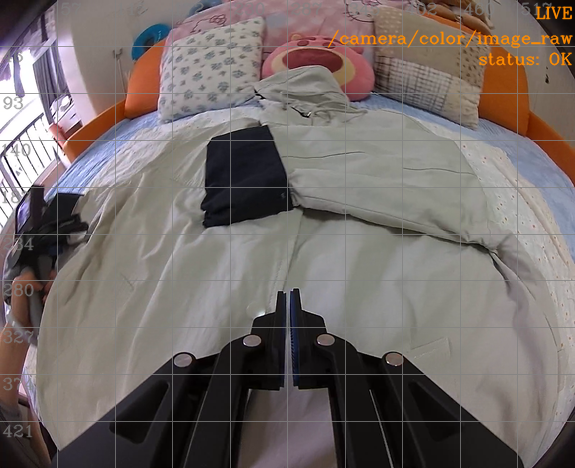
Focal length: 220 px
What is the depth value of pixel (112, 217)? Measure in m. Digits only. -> 0.228
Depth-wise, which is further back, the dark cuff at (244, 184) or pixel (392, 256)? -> dark cuff at (244, 184)
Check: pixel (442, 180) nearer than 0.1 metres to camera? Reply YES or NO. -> NO.
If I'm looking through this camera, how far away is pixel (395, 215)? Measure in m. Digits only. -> 0.203
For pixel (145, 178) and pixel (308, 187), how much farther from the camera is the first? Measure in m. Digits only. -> 0.070
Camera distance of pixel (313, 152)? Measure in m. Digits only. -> 0.284
